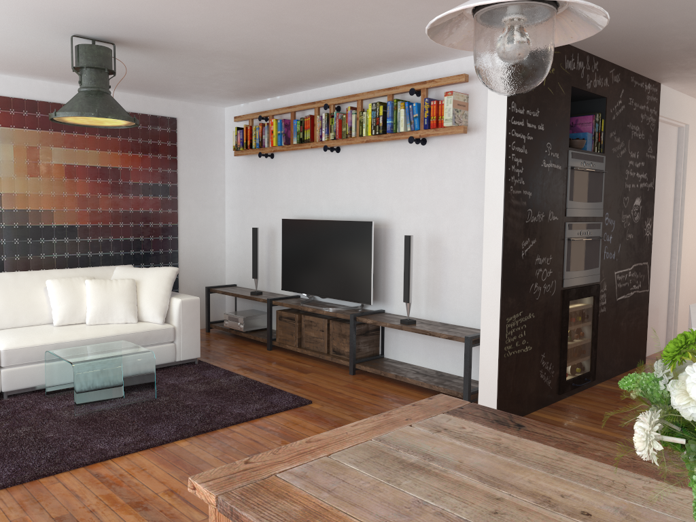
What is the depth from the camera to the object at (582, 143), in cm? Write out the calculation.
Edge pixels: (569, 141), (593, 141)
Actual size across the view: about 18.1 cm
Size in the image = 593 - 569 = 24 px
Focal length: about 600 px
Distance from the camera = focal length * actual size / size in the image = 600 * 18.1 / 24 = 452.5 cm
